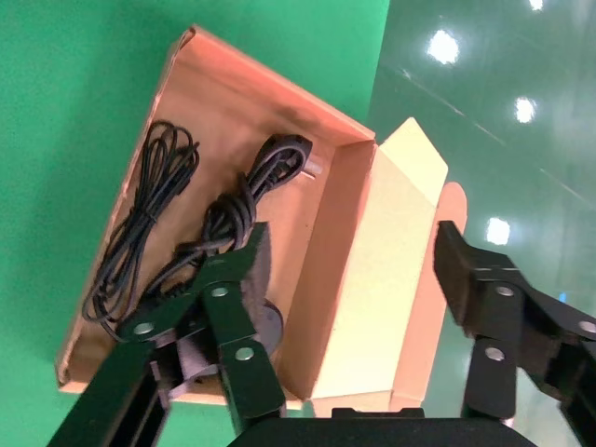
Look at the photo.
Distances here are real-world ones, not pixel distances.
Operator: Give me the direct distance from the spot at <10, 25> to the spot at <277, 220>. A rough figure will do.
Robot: The distance is about 23 cm.
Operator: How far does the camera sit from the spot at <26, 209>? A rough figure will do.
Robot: Roughly 28 cm from the viewpoint.
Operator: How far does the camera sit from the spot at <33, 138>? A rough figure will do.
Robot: About 28 cm from the camera.
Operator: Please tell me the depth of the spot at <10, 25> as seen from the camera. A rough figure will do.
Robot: The camera is 27 cm from the spot at <10, 25>.
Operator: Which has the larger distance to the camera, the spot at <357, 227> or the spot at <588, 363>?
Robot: The spot at <357, 227> is the more distant one.
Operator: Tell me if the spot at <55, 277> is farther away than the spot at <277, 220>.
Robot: No
